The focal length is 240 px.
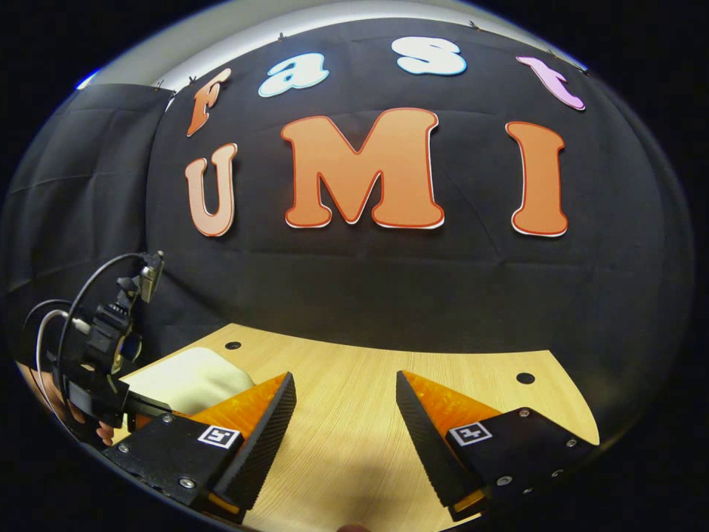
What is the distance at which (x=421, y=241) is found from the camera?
0.488 meters

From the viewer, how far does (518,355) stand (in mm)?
520

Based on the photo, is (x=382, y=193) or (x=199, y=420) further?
(x=382, y=193)

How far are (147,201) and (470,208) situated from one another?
3.998ft

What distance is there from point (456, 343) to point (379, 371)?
0.220 meters

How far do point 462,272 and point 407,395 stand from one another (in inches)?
17.04

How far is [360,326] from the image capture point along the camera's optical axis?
61.5 cm

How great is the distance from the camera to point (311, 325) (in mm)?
657

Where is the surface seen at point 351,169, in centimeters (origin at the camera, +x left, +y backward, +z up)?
(0.4, -47.2, 23.3)

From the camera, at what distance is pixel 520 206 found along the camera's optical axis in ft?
1.319

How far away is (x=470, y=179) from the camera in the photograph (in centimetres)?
41.9

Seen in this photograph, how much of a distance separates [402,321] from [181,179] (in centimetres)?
90.6

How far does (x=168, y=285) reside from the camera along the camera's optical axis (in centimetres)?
75.5

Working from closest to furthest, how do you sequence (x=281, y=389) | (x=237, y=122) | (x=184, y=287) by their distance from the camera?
(x=281, y=389), (x=237, y=122), (x=184, y=287)

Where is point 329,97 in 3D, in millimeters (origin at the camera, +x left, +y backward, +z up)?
(53, -440, 465)

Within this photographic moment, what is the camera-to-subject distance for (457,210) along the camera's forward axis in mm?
447

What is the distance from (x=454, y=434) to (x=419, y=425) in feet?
0.096

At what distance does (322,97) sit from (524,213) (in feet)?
1.832

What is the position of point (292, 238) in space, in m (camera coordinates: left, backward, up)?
(0.152, -0.568, 0.078)

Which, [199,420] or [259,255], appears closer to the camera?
[199,420]

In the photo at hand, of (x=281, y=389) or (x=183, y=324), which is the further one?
(x=183, y=324)

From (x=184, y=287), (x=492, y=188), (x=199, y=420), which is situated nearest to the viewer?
(x=199, y=420)

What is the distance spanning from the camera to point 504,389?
39.9cm
